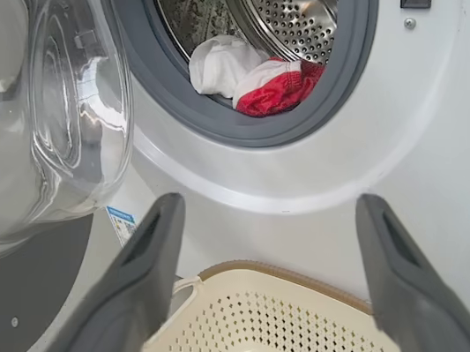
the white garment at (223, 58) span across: 9.5 cm
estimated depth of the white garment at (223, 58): 56.2 cm
